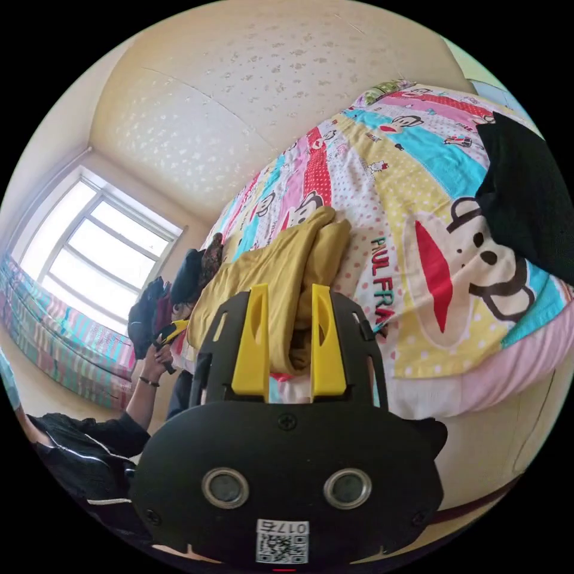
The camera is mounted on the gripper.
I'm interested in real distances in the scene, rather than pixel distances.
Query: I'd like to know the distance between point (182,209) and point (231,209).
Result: 995 mm
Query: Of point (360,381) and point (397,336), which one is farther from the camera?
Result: point (397,336)
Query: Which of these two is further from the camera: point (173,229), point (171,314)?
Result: point (173,229)
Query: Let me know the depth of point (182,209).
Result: 1818 mm
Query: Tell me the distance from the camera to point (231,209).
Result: 1402 mm
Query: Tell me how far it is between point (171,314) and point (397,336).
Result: 917 mm
